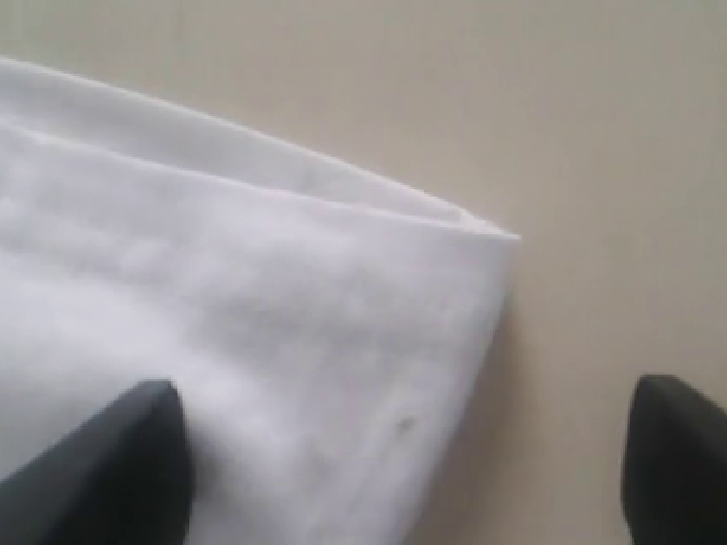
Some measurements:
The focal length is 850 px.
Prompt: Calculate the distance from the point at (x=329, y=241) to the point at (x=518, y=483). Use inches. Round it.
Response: 2

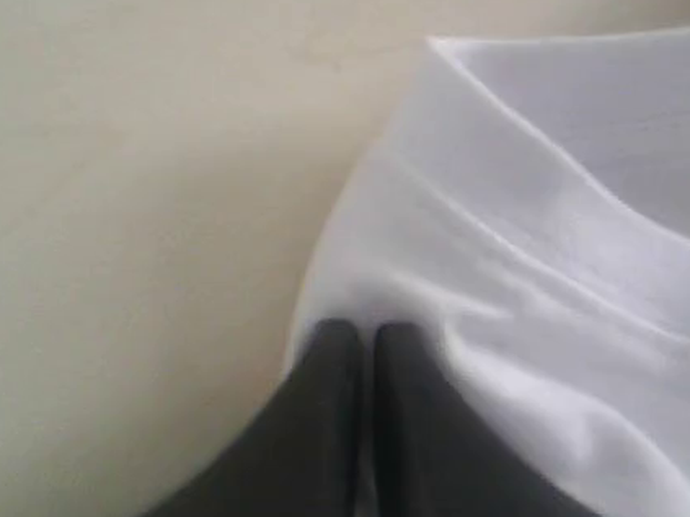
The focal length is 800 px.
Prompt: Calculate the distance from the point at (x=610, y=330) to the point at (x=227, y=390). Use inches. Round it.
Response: 3

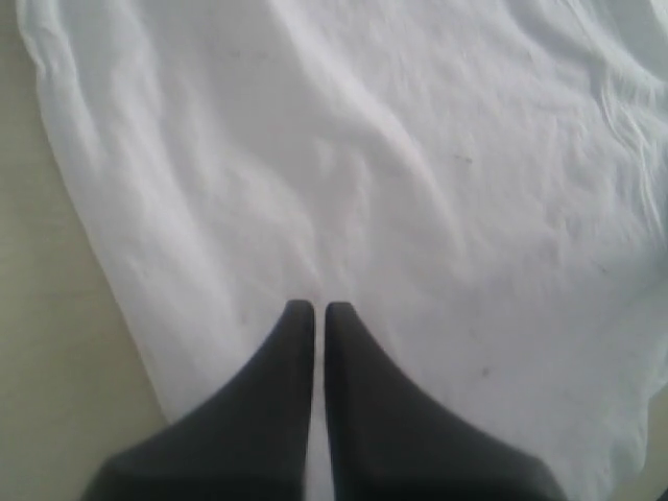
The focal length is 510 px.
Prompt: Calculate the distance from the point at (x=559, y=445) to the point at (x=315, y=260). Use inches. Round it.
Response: 7

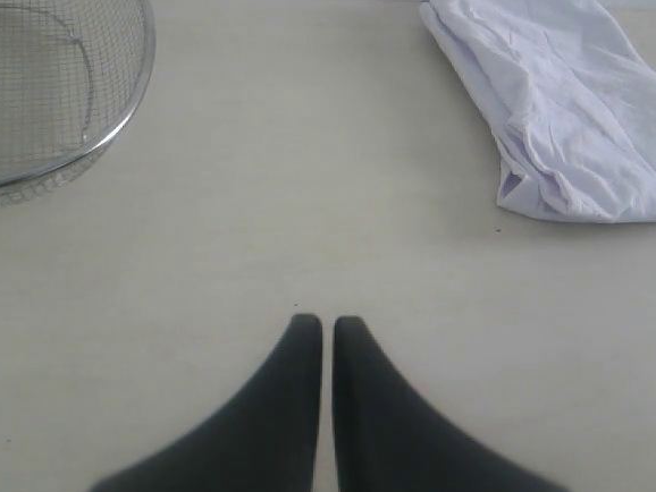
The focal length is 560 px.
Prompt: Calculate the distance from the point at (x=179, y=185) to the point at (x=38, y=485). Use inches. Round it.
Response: 8

